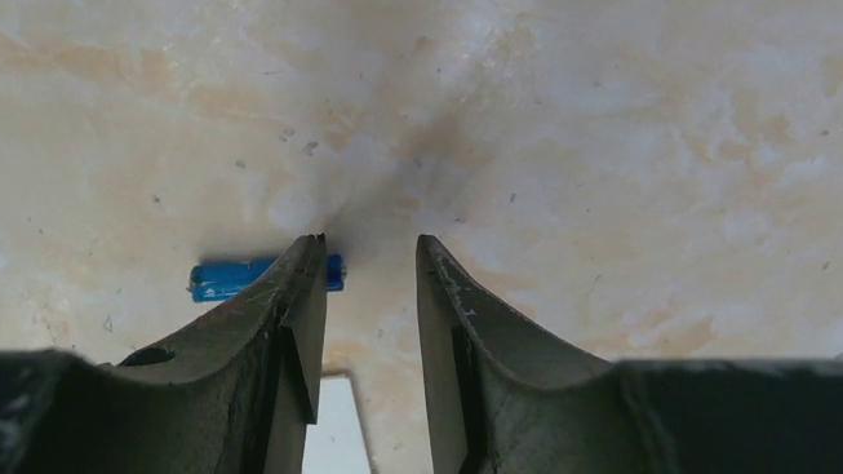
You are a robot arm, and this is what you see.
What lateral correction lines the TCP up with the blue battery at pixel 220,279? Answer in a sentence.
For the fingers to line up with the blue battery at pixel 220,279, the hand should shift 4.2 centimetres to the left.
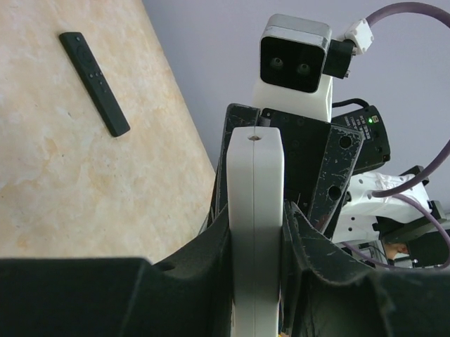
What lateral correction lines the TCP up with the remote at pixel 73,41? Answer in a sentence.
For the fingers to line up with the remote at pixel 73,41, the hand should shift 25.5 centimetres to the left.
